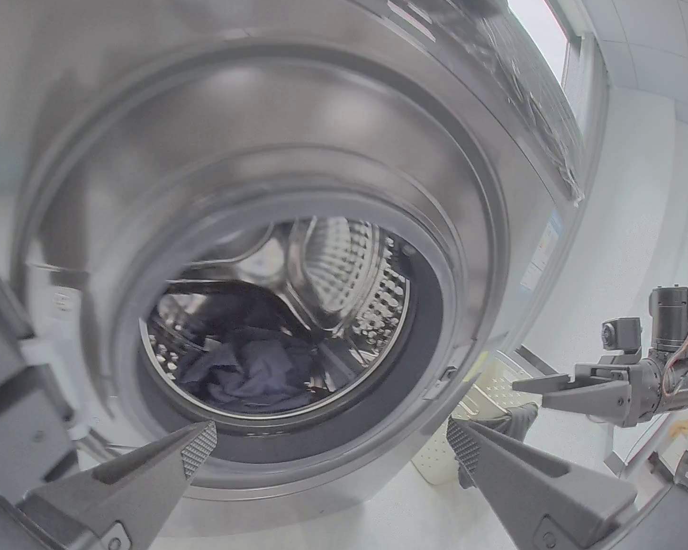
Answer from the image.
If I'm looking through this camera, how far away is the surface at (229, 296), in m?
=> approximately 0.430 meters
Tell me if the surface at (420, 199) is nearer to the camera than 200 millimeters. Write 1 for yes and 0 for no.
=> 1
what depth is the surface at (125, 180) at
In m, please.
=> approximately 0.088 meters
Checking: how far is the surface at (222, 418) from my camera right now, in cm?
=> approximately 25.2 centimeters
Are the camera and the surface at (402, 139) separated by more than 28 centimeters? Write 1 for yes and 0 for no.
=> 0
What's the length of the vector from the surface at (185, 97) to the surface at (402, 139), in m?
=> approximately 0.119 meters
